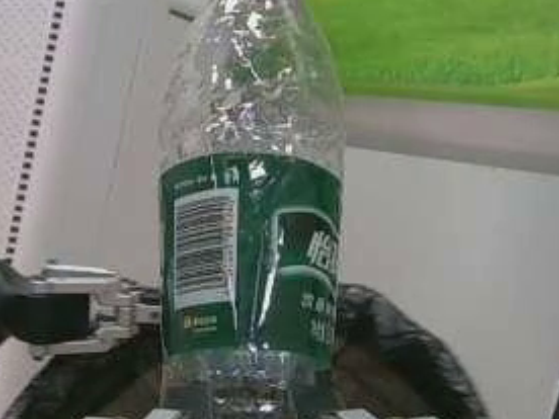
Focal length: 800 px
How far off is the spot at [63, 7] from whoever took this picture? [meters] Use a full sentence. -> Along the camera's viewing axis, the spot at [63, 7] is 0.98 metres out.
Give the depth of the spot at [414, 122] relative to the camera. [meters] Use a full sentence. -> The camera sees the spot at [414, 122] at a depth of 1.23 metres.
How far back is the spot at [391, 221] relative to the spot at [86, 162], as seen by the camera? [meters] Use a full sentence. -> The range offset of the spot at [391, 221] beyond the spot at [86, 162] is 0.21 metres.
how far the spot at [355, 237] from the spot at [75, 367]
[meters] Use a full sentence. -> Taking depth into account, the spot at [355, 237] and the spot at [75, 367] are 0.87 metres apart.
